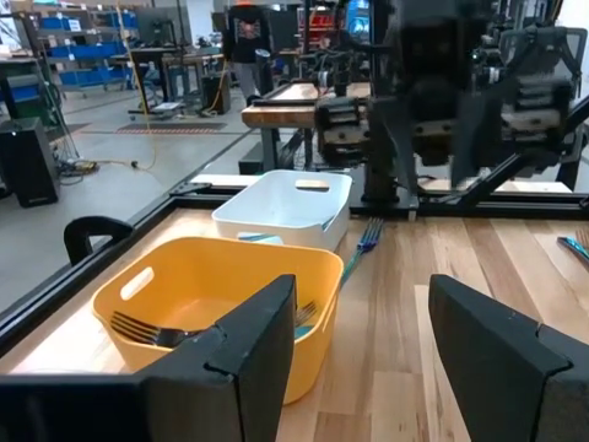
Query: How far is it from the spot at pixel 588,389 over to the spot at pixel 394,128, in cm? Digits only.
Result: 24.6
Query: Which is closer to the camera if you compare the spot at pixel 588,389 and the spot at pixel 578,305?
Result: spot at pixel 588,389
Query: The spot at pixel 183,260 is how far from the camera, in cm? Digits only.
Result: 45.4
